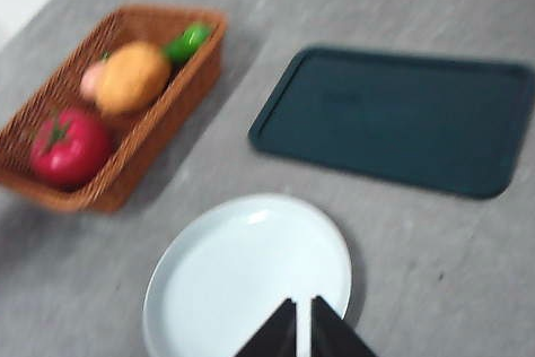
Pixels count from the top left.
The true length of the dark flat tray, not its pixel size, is twenty-seven centimetres.
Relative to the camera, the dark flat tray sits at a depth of fifty-one centimetres.
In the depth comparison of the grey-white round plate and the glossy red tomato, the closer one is the grey-white round plate.
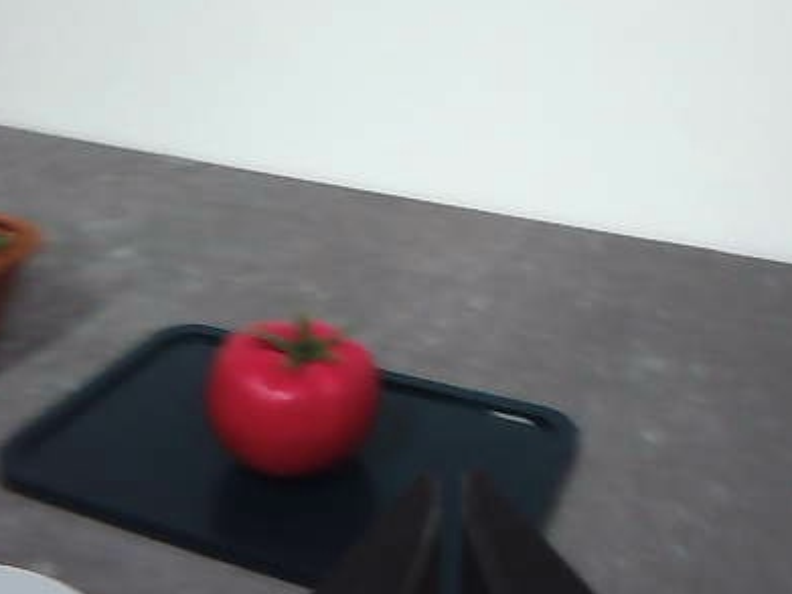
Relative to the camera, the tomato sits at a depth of forty-two centimetres.
